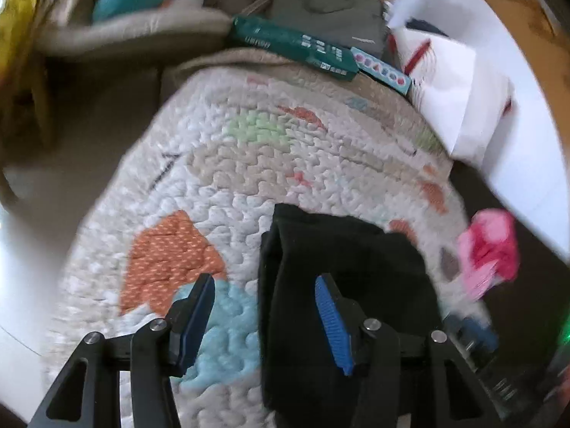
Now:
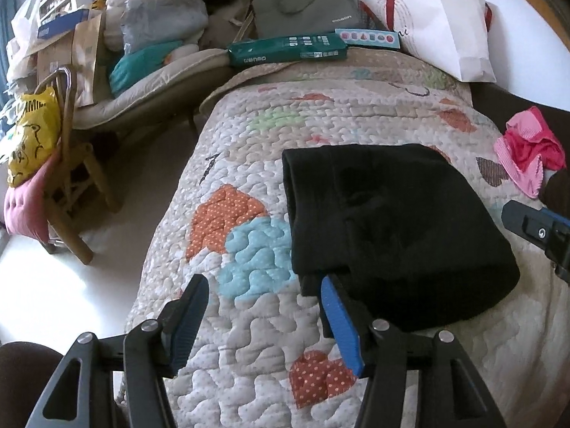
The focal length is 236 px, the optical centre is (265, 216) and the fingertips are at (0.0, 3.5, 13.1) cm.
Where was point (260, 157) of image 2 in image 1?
[230, 184]
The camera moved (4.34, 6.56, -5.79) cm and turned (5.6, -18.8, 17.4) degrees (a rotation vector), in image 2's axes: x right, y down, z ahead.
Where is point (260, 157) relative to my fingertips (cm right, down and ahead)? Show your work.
In image 1: (230, 184)
Lens distortion: small
Without the rotation = (230, 184) rotated by (-5.6, 18.8, -17.4) degrees = (303, 207)
Shift in y = 207 - 157 = 50 px
Pixels from centre = 207 - 216 = -9 px
Depth = (focal length * move down - pixels from centre * move ahead) / shift = (236 * 6.56 - (-9) * (-5.79)) / 50 = (1548.16 - 52.11) / 50 = 1496.05 / 50 = 29.9 cm
Right of the camera ~ -0.7 cm
Down from the camera ~ -7.7 cm
Offset = (right, down, depth) - fingertips = (-0.7, -7.7, 29.9) - (0.0, 3.5, 13.1) = (-0.7, -11.2, 16.8) cm
If I closed now, would that point be between the fingertips? no
